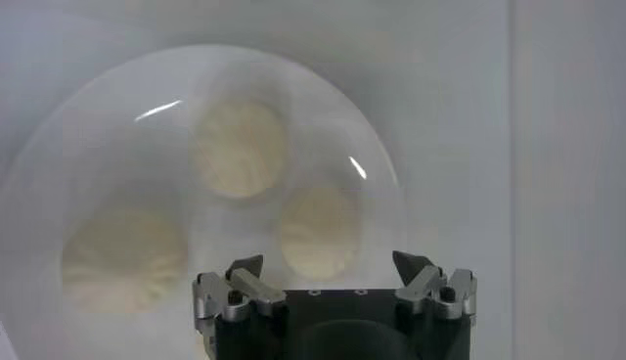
1. How much is the width of the baozi?
About 7.6 cm
2. what is distance of the baozi to the camera
About 30.0 cm
